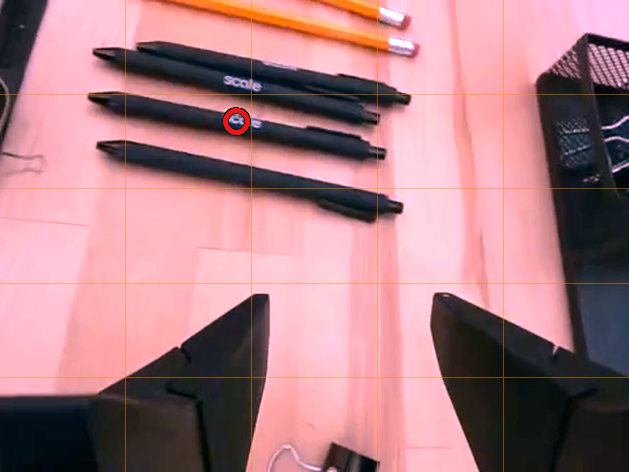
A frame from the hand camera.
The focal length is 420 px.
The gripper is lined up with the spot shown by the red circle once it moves 0.046 m to the left and 0.037 m up.
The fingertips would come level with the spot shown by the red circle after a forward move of 0.113 m.
